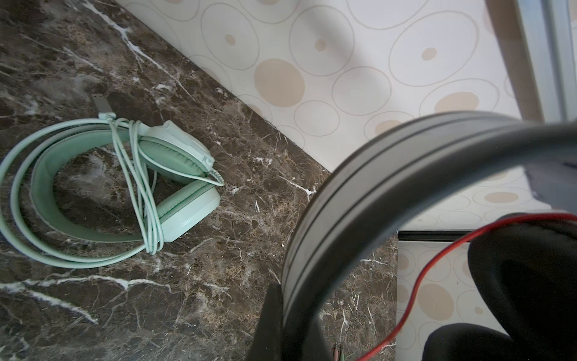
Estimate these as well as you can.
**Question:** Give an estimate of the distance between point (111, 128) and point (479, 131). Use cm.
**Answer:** 34.0

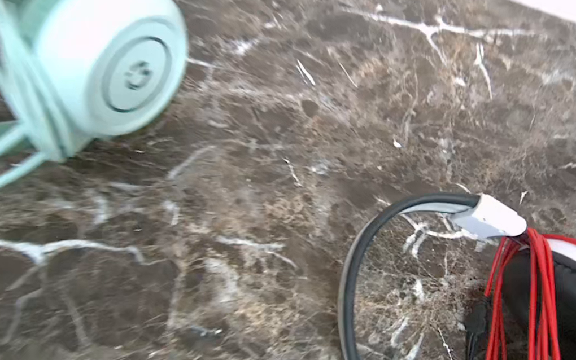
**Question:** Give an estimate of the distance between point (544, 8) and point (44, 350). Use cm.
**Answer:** 61.7

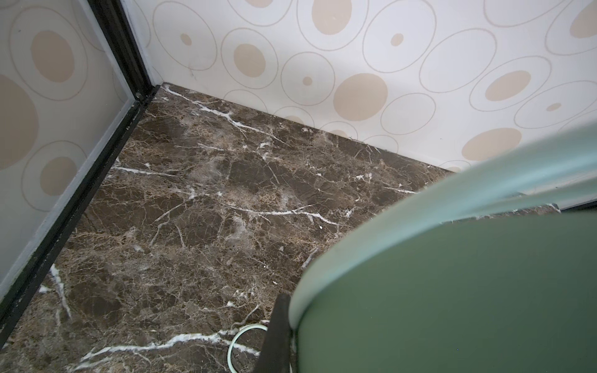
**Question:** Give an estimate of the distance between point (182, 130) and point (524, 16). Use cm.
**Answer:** 54.9

